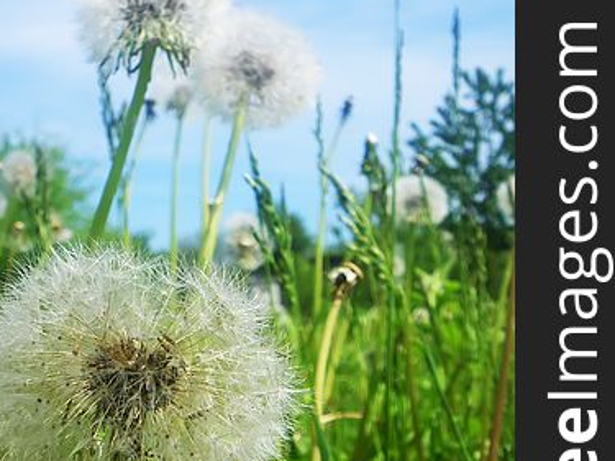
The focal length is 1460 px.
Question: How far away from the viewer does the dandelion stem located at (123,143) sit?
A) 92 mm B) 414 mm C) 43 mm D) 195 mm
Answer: B

